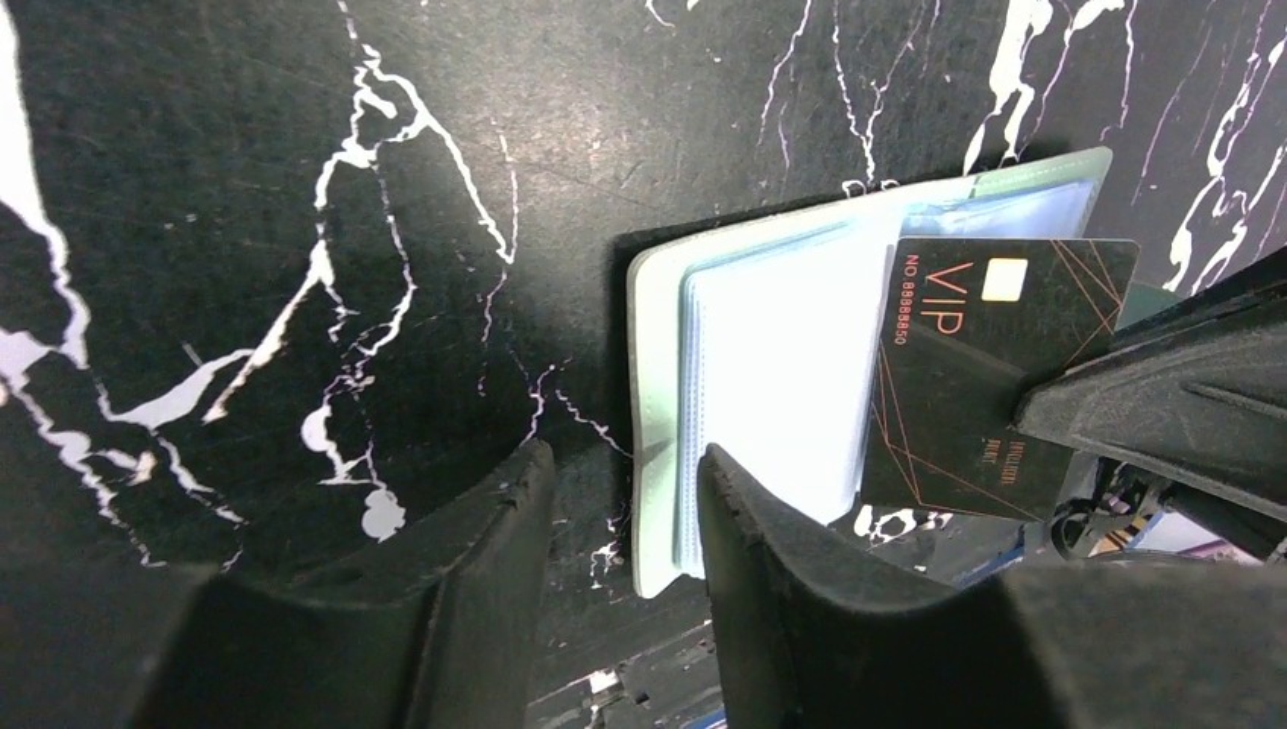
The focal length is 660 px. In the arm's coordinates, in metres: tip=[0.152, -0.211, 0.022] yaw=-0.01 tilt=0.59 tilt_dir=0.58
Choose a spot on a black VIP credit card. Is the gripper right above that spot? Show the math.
Black VIP credit card: at (984, 372)
Spot straight below the gripper: (604, 428)
Gap right in the picture: about 0.096 m
Gap up in the picture: about 0.003 m
Picture right, in the arm's axes = (cos(yaw), sin(yaw)) = (cos(-0.01), sin(-0.01)) = (1.000, -0.010)
Picture up, in the arm's axes = (-sin(yaw), cos(yaw)) = (0.010, 1.000)
Move = gap right * picture right + gap up * picture up = 0.096 * (1.000, -0.010) + 0.003 * (0.010, 1.000) = (0.096, 0.002) m
Goal = tip + move = (0.152, -0.211) + (0.096, 0.002) = (0.248, -0.209) m
Length of the move = sqrt(0.096^2 + 0.002^2) = 0.096 m
Lined up (within 0.02 m)? 0.096 >= 0.02, so no
